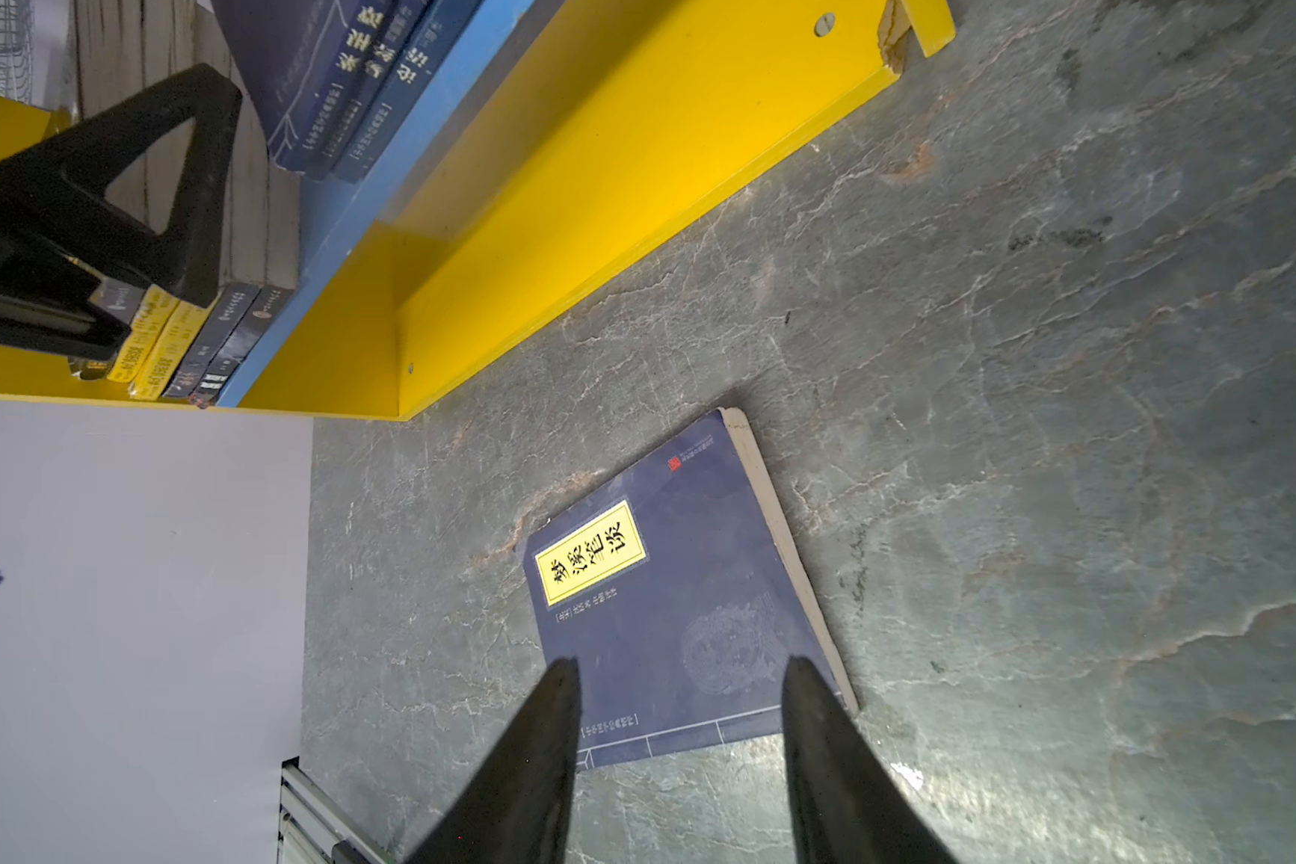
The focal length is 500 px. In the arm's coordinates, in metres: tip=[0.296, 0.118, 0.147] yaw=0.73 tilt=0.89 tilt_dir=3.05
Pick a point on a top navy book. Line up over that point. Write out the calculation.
Top navy book: at (300, 21)
Where the gripper would land: (899, 574)
Gap right in the image ≈ -0.119 m
Gap up in the image ≈ 0.170 m
Image right, in the arm's axes = (cos(yaw), sin(yaw)) = (cos(0.73), sin(0.73)) = (0.745, 0.667)
Image up, in the arm's axes = (-sin(yaw), cos(yaw)) = (-0.667, 0.745)
Move = gap right · image right + gap up · image up = -0.119 · (0.745, 0.667) + 0.170 · (-0.667, 0.745) = (-0.202, 0.047) m
Target = tip + move = (0.296, 0.118) + (-0.202, 0.047) = (0.094, 0.165) m
Distance to move = √((-0.202)² + 0.047²) = 0.207 m
Lined up to begin with (within 0.02 m)? 0.207 ≥ 0.02, so no
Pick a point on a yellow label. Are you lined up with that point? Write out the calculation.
Yellow label: at (599, 548)
Where the gripper would land: (899, 574)
Gap right in the image ≈ -0.162 m
Gap up in the image ≈ -0.003 m
Image right, in the arm's axes = (cos(yaw), sin(yaw)) = (cos(0.73), sin(0.73)) = (0.745, 0.667)
Image up, in the arm's axes = (-sin(yaw), cos(yaw)) = (-0.667, 0.745)
Move = gap right · image right + gap up · image up = -0.162 · (0.745, 0.667) + (-0.003) · (-0.667, 0.745) = (-0.119, -0.110) m
Target = tip + move = (0.296, 0.118) + (-0.119, -0.110) = (0.177, 0.008) m
Distance to move = √((-0.119)² + (-0.110)²) = 0.162 m
Lined up (within 0.02 m)? 0.162 ≥ 0.02, so no
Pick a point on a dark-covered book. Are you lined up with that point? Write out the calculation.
Dark-covered book: at (668, 585)
Where the gripper would land: (899, 574)
Gap right in the image ≈ -0.111 m
Gap up in the image ≈ -0.016 m
Image right, in the arm's axes = (cos(yaw), sin(yaw)) = (cos(0.73), sin(0.73)) = (0.745, 0.667)
Image up, in the arm's axes = (-sin(yaw), cos(yaw)) = (-0.667, 0.745)
Move = gap right · image right + gap up · image up = -0.111 · (0.745, 0.667) + (-0.016) · (-0.667, 0.745) = (-0.072, -0.086) m
Target = tip + move = (0.296, 0.118) + (-0.072, -0.086) = (0.224, 0.032) m
Distance to move = √((-0.072)² + (-0.086)²) = 0.112 m
Lined up (within 0.02 m)? 0.112 ≥ 0.02, so no
